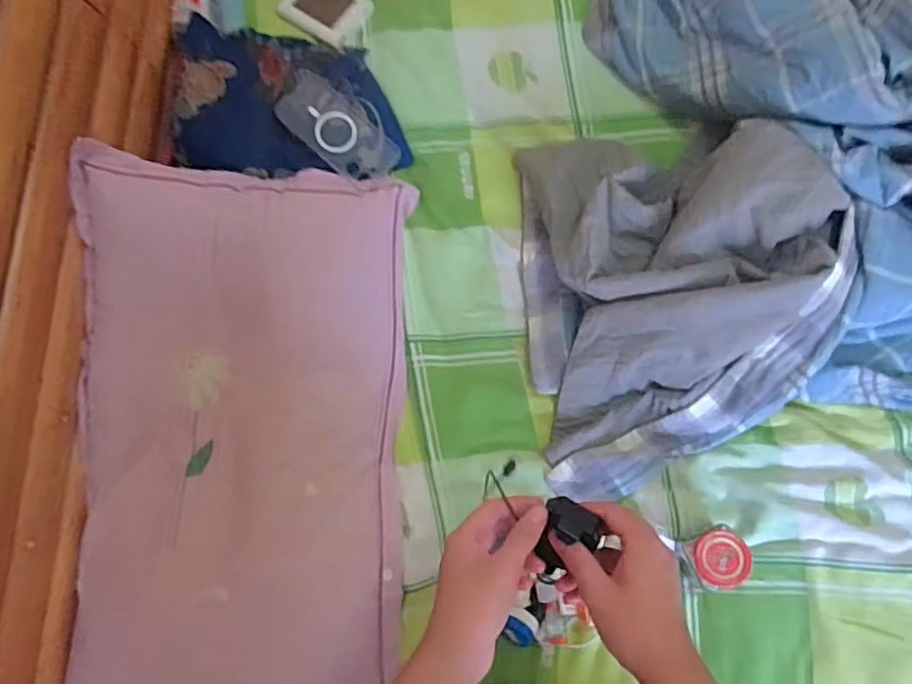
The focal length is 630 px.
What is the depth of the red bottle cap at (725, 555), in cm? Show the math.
Opposite edges: (689, 555), (752, 555)
True span ~ 6.9 cm
Span in the image = 752 - 689 = 63 px
Depth = focal length * true span / span in the image = 630 * 6.9 / 63 = 69.0 cm
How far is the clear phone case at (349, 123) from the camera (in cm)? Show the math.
Opposite edges: (293, 73), (400, 168)
True span ~ 19.7 cm
Span in the image = sqrt((400 - 293)**2 + (168 - 73)**2) = 143 px
Depth = focal length * true span / span in the image = 630 * 19.7 / 143 = 86.8 cm
